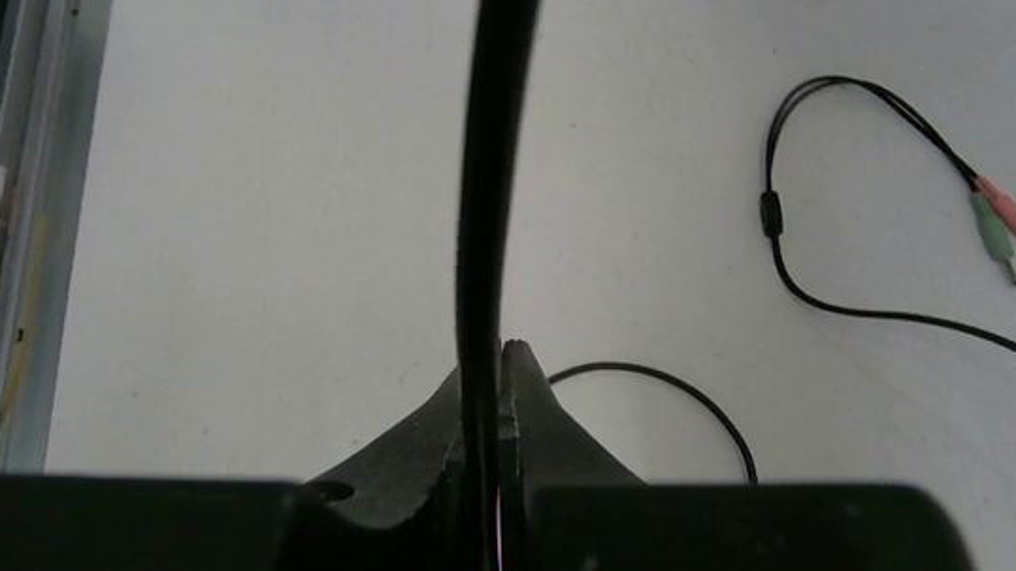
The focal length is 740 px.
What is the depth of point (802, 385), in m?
0.31
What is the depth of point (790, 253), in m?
0.34
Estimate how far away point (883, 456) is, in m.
0.30
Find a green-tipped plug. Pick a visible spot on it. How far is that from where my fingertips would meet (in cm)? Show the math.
Where the fingertips would meet: at (500, 359), depth ≈ 14.9 cm
Green-tipped plug: at (994, 236), depth ≈ 33.0 cm
Ahead = object depth − fingertip depth = 33.0 − 14.9 = 18.1 cm
Right of the fingertips ≈ 21.5 cm
Down from the fingertips ≈ -3.5 cm
Straight-line distance = √(ahead² + right² + down²) = √(18.1² + 21.5² + (-3.5)²) = 28.3 cm
